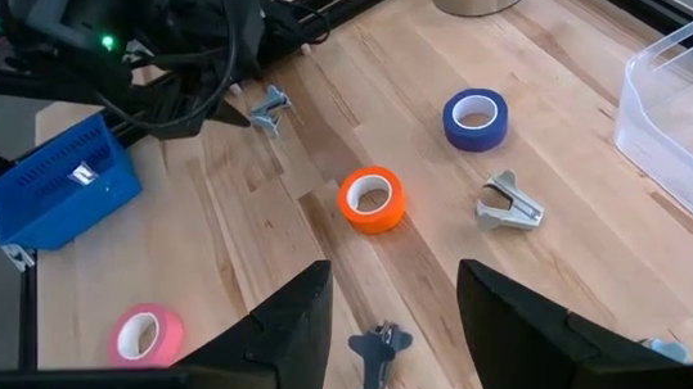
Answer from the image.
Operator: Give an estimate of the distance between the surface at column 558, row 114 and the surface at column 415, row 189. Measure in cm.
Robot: Estimated: 15.9 centimetres.
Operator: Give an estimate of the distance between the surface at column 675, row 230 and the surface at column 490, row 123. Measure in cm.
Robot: Estimated: 17.5 centimetres.
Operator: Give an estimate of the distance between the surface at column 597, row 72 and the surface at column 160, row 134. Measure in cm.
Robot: Estimated: 43.1 centimetres.
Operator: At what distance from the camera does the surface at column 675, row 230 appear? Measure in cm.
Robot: The surface at column 675, row 230 sits about 31.9 centimetres away.
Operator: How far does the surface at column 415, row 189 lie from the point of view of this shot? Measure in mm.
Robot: About 409 millimetres.
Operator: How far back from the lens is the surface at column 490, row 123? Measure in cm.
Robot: I'd estimate 39.1 centimetres.
